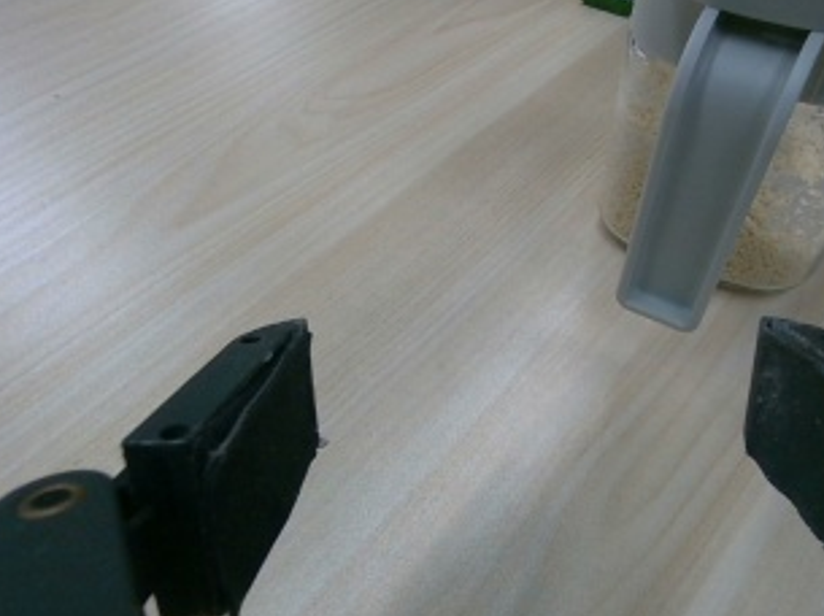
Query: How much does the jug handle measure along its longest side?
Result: ~0.070 m
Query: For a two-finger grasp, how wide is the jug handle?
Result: ~0.023 m
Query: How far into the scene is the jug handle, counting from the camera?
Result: ~0.112 m
